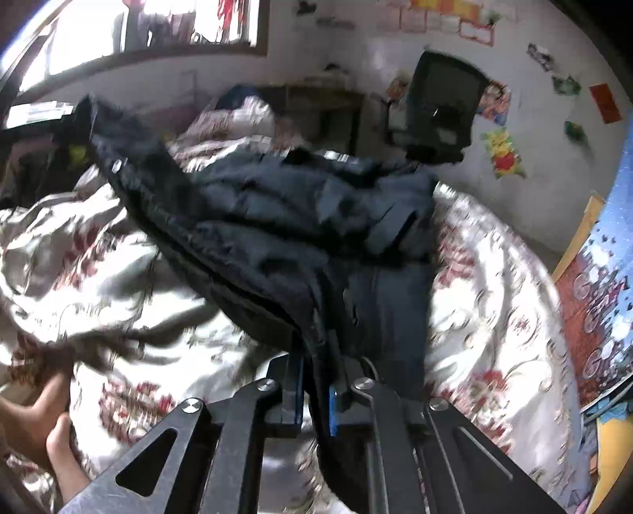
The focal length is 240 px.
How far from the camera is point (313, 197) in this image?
360mm

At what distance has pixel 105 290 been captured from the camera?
9.39 inches

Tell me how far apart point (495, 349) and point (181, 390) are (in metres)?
0.342

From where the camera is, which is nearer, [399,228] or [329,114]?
[399,228]

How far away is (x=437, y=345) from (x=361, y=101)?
2.078m

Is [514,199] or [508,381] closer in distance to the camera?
[508,381]

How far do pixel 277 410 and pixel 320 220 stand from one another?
0.287 metres

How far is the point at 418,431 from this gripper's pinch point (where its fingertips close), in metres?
0.078

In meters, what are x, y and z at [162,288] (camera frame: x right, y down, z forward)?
(-0.209, 0.020, 0.289)

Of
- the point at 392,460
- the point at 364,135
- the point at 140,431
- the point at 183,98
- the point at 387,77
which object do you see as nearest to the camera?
the point at 392,460

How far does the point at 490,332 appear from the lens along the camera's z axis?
0.224 meters

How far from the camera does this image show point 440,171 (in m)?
1.679

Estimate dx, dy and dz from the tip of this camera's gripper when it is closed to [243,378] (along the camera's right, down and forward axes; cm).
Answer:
(-7.2, 7.0, 9.3)

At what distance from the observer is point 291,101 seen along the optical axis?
98.5cm

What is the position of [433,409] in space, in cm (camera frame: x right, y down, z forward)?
(3.9, 4.4, 6.3)

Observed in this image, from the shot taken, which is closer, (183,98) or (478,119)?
(183,98)

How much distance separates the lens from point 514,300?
24.2 centimetres

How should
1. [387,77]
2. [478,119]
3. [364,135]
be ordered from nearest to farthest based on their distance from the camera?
[478,119]
[387,77]
[364,135]

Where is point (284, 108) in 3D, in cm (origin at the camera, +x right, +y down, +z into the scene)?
(-14.2, -80.0, 96.0)

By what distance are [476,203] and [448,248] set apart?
0.900 feet

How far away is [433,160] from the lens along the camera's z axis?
103.0 centimetres

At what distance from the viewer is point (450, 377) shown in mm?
205

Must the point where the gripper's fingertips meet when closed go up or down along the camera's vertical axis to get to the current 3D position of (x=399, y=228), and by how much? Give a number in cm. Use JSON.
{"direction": "up", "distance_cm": 10.3}

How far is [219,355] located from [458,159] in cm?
132.4

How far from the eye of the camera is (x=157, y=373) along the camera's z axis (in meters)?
0.206

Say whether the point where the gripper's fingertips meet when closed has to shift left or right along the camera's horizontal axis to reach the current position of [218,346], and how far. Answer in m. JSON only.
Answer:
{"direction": "left", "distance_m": 0.106}

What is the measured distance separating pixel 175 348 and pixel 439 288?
0.339 m
